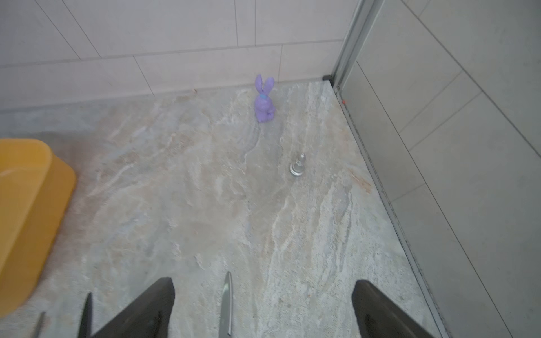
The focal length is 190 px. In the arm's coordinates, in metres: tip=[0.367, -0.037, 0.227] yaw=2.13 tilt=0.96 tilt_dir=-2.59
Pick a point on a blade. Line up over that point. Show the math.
Blade: pixel (226, 313)
Where the gripper would land: (260, 288)
Offset right in the picture ≈ -0.047 m
Offset up in the picture ≈ -0.030 m
Picture right, in the arm's axes = (cos(yaw), sin(yaw)) = (cos(2.13), sin(2.13)) = (-0.531, 0.848)
Picture up, in the arm's axes = (-sin(yaw), cos(yaw)) = (-0.848, -0.531)
Move = offset right × picture right + offset up × picture up = -0.047 × (-0.531, 0.848) + (-0.030) × (-0.848, -0.531) = (0.050, -0.024) m
New position = tip + move = (0.367, -0.037) + (0.050, -0.024) = (0.417, -0.061) m
Distance to move = √(0.050² + (-0.024)²) = 0.055 m
Lined up already (within 0.02 m)? 0.055 ≥ 0.02, so no
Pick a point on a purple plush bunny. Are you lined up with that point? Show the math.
Purple plush bunny: pixel (263, 107)
Where the gripper would land: (260, 288)
Offset right in the picture ≈ 0.000 m
Offset up in the picture ≈ 0.295 m
Picture right, in the arm's axes = (cos(yaw), sin(yaw)) = (cos(2.13), sin(2.13)) = (-0.531, 0.848)
Picture up, in the arm's axes = (-sin(yaw), cos(yaw)) = (-0.848, -0.531)
Move = offset right × picture right + offset up × picture up = 0.000 × (-0.531, 0.848) + 0.295 × (-0.848, -0.531) = (-0.250, -0.157) m
New position = tip + move = (0.367, -0.037) + (-0.250, -0.157) = (0.117, -0.194) m
Distance to move = √((-0.250)² + (-0.157)²) = 0.295 m
Lined up (within 0.02 m)? 0.295 ≥ 0.02, so no
